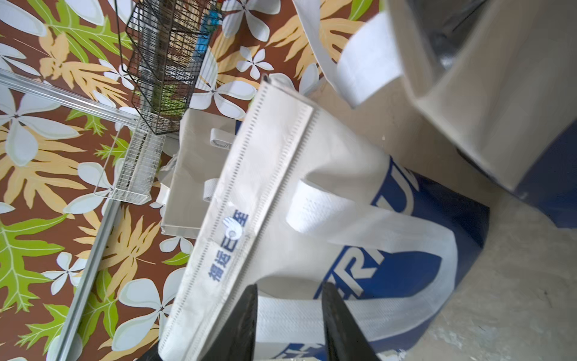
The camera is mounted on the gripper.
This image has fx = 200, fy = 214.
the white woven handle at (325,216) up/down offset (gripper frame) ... 2.2 cm up
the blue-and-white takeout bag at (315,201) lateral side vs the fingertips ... right
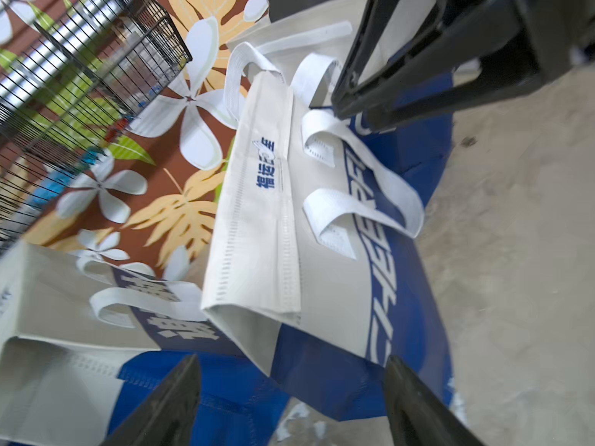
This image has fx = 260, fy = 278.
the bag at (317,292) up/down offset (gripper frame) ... 1.3 cm up
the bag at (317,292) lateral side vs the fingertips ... right
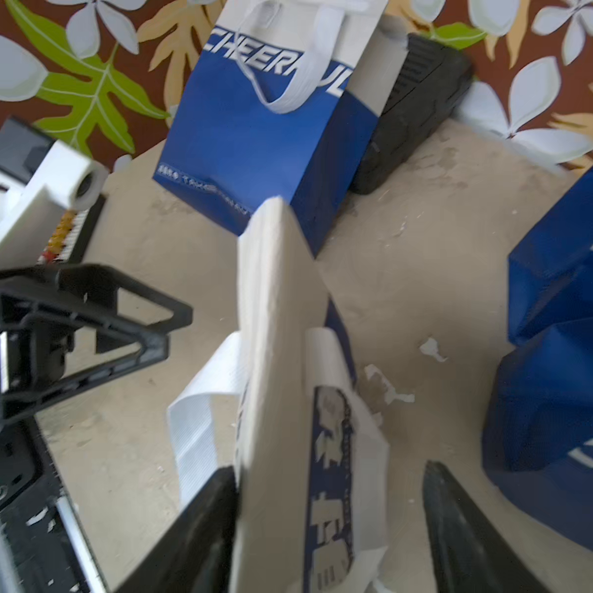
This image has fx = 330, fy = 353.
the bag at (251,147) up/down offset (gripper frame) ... 6.2 cm up
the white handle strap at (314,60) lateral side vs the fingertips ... left
